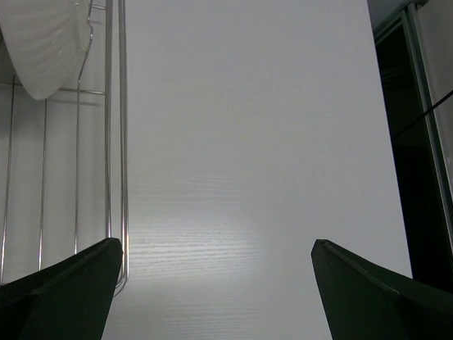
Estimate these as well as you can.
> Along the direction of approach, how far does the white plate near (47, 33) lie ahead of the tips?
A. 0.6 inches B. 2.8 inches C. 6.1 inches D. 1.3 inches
C.
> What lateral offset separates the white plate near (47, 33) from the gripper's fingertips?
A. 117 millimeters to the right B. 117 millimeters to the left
B.
